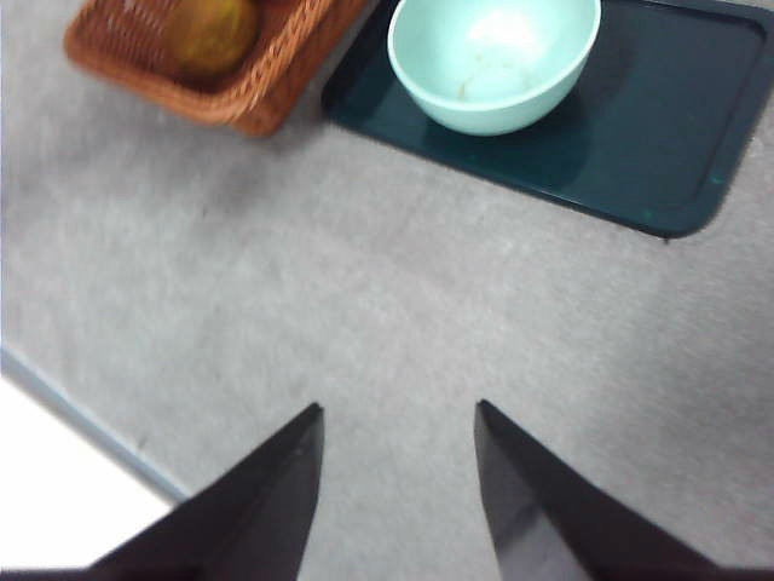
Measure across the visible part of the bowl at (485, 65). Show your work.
Real size ≈ 10.3 cm
Opposite edges: (393, 67), (582, 67)
Size in the image = 582 - 393 = 189 px
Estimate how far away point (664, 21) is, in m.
0.35
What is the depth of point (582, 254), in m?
0.31
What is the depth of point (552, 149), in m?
0.34
